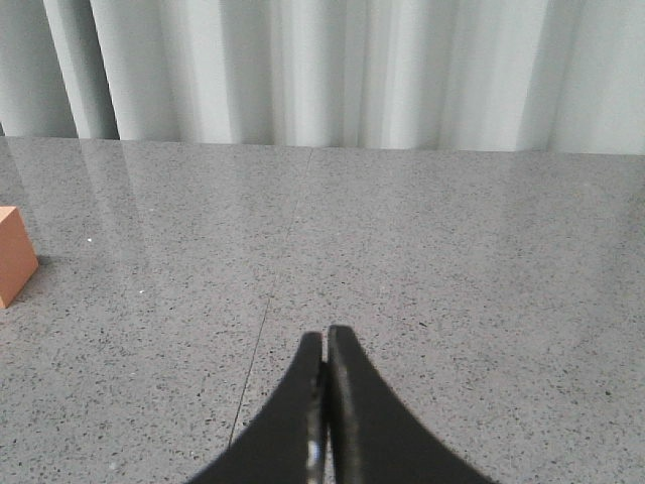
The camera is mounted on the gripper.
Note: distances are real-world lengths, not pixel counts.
| dist pixel (143, 429) to pixel (168, 393) | 2.8 cm |
| which nearer pixel (216, 226) vs pixel (141, 294) | Pixel (141, 294) |
| pixel (143, 429)-pixel (623, 311) closer to camera | Pixel (143, 429) |
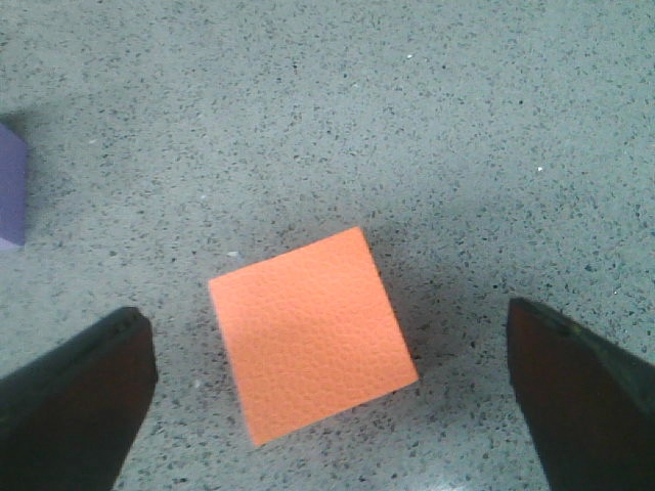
| dist pixel (615, 149) to pixel (236, 186) | 19.5 cm |
| which nearer pixel (322, 253) vs pixel (155, 407) | Pixel (322, 253) |
| pixel (395, 450)-pixel (615, 149) closer to camera | Pixel (395, 450) |
